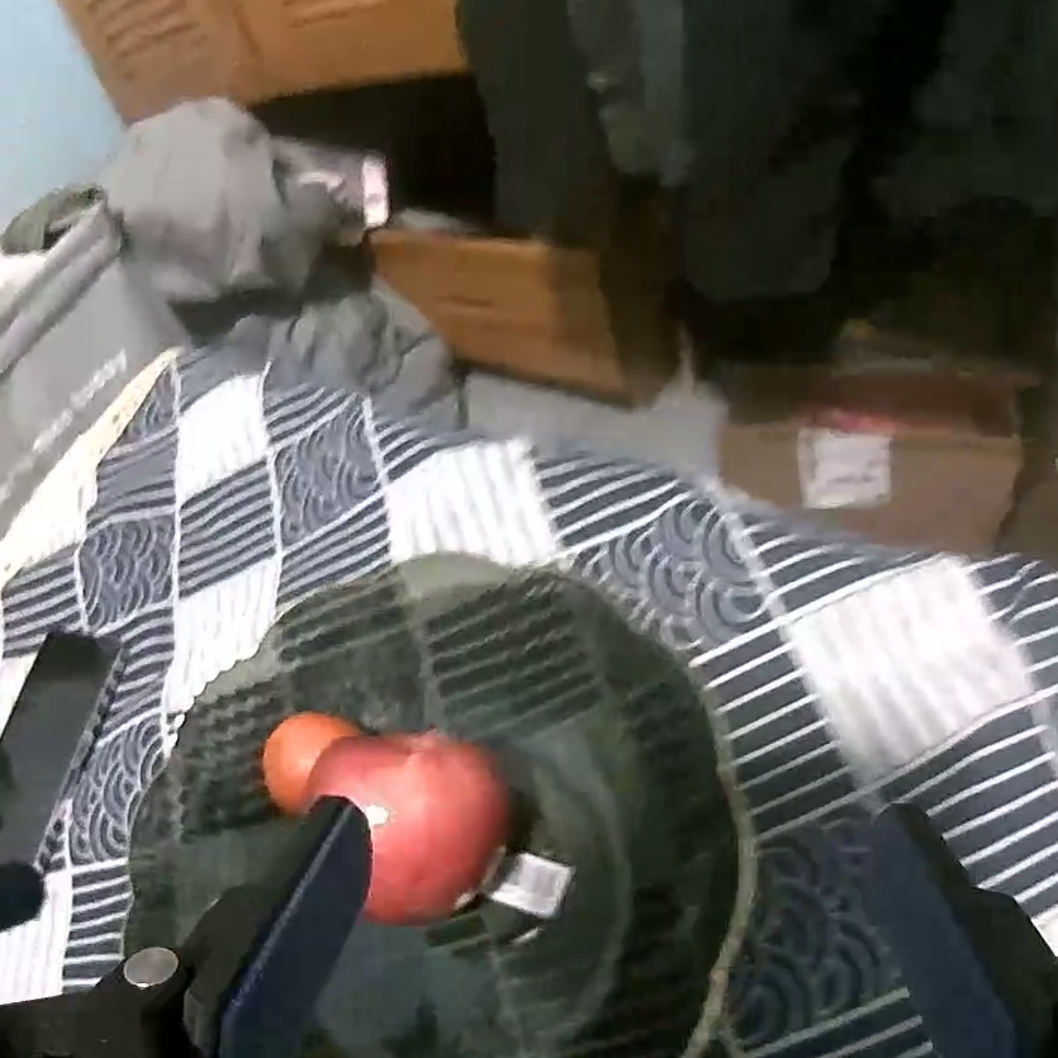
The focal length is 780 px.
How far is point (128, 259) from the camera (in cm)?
46.5
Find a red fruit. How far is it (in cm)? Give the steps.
Pixel: (432, 795)
Edge pixels: (383, 736), (460, 902)
Size in pixels = √((460 − 383)² + (902 − 736)²) = 183 px
Physical size ≈ 6.3 cm
Depth = focal length × physical size ÷ size in pixels = 780 × 6.3 ÷ 183 = 26.9 cm
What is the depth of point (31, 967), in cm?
28.2
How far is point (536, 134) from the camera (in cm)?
50.4
